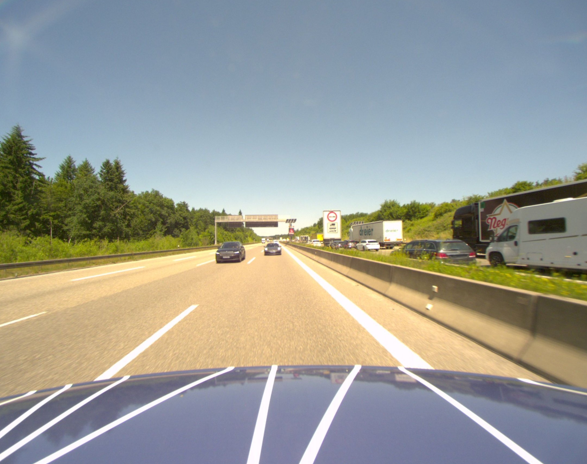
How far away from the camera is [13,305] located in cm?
656

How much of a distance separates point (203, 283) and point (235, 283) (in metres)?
1.36

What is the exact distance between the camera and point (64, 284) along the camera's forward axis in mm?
10053

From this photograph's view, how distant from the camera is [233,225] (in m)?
68.9

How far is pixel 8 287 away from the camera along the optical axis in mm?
9707

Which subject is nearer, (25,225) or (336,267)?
(336,267)

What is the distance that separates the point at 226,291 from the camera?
8.09m

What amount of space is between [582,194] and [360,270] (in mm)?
11835

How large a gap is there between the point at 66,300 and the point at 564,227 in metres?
17.1

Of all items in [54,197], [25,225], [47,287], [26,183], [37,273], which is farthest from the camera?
[54,197]

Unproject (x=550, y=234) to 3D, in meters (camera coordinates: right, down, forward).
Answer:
(9.62, 0.14, 10.09)

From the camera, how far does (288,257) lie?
23429 millimetres

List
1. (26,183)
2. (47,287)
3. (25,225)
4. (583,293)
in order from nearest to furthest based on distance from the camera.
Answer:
(583,293) → (47,287) → (25,225) → (26,183)

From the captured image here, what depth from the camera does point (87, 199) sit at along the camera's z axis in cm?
5062

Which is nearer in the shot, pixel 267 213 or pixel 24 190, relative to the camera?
pixel 24 190

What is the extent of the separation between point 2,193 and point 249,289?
187 ft

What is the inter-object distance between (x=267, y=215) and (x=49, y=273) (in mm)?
56459

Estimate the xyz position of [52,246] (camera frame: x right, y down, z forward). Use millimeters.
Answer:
(-22037, 1297, 20836)

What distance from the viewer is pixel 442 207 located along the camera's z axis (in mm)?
47269

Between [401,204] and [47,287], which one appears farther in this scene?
[401,204]

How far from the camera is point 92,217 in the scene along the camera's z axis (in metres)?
54.1

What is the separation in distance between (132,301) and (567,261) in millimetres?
14604

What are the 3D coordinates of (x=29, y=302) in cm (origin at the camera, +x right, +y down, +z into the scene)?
(-817, 217, 693)
